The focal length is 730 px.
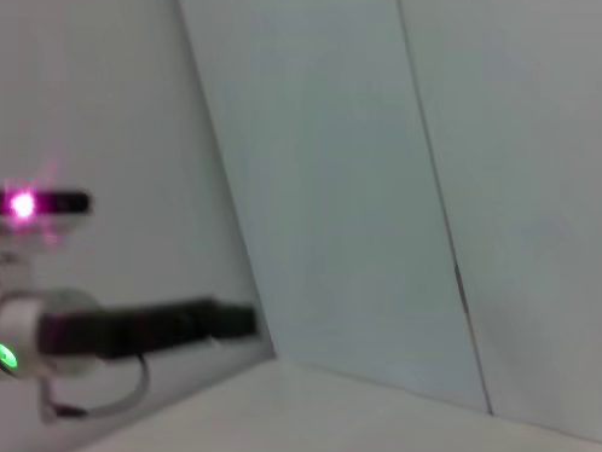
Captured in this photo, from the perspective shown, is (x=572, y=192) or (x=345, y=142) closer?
(x=572, y=192)

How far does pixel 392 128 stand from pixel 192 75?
0.382 m

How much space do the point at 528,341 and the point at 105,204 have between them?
545mm

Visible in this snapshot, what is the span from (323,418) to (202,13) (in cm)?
51.8

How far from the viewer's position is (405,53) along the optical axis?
0.653 metres

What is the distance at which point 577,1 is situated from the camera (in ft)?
1.648

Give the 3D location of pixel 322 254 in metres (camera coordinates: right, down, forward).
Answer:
(0.025, 0.033, 0.850)

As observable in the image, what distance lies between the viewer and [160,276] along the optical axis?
3.153 ft

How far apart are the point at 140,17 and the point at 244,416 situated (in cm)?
51.0

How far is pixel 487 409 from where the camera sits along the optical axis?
689mm

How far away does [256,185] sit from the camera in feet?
3.061

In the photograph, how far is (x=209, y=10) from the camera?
35.91 inches

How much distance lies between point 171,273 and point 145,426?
0.193 m

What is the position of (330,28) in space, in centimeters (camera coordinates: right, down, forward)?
(3.0, -19.7, 72.8)

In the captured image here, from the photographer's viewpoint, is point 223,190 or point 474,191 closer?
point 474,191

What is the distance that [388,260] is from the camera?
0.752m

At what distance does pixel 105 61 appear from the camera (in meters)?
0.920

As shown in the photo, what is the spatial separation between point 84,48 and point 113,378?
0.408 m

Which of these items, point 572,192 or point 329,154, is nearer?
point 572,192

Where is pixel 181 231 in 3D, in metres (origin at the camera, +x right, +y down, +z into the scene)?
(-0.157, 0.007, 0.974)

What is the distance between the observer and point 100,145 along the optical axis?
3.016 ft
